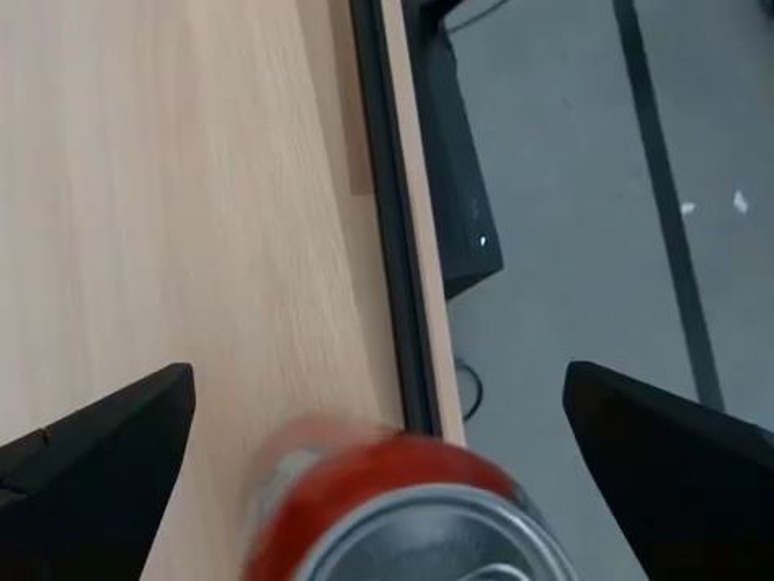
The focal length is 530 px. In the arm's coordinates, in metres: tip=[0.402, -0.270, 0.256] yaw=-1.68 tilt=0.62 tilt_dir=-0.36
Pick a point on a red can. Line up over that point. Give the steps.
Red can: pixel (399, 508)
Spot straight below the gripper: (314, 399)
Gap right in the picture ~ 0.000 m
Gap up in the picture ~ -0.023 m
Picture right, in the arm's axes = (cos(yaw), sin(yaw)) = (cos(-1.68), sin(-1.68)) = (-0.109, -0.994)
Picture up, in the arm's axes = (-sin(yaw), cos(yaw)) = (0.994, -0.109)
Move = gap right * picture right + gap up * picture up = 0.000 * (-0.109, -0.994) + (-0.023) * (0.994, -0.109) = (-0.023, 0.003) m
New position = tip + move = (0.402, -0.270) + (-0.023, 0.003) = (0.379, -0.267) m
Distance to move = sqrt((-0.023)**2 + 0.003**2) = 0.023 m
Lined up before moving (within 0.02 m)? 0.023 >= 0.02, so no
